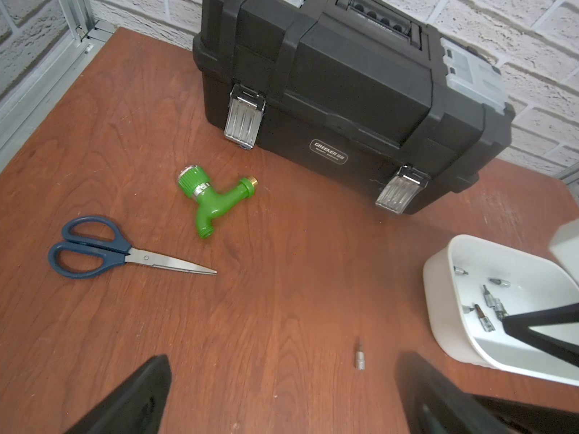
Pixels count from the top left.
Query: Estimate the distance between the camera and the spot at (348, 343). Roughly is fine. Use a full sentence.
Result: The picture puts the spot at (348, 343) at a depth of 303 millimetres.
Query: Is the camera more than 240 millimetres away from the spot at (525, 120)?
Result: yes
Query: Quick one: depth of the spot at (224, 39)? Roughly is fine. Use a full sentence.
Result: The range from the camera to the spot at (224, 39) is 281 millimetres.
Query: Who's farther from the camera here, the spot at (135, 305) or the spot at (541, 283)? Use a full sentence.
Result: Seen from the camera, of the spot at (135, 305) and the spot at (541, 283) the further one is the spot at (541, 283).
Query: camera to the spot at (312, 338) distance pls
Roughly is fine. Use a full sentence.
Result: The picture puts the spot at (312, 338) at a depth of 293 millimetres.
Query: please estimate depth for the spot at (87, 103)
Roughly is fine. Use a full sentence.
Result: The spot at (87, 103) is at a depth of 350 millimetres.
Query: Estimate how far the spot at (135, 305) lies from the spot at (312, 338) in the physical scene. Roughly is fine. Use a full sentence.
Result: The direct distance between the spot at (312, 338) and the spot at (135, 305) works out to 201 millimetres.
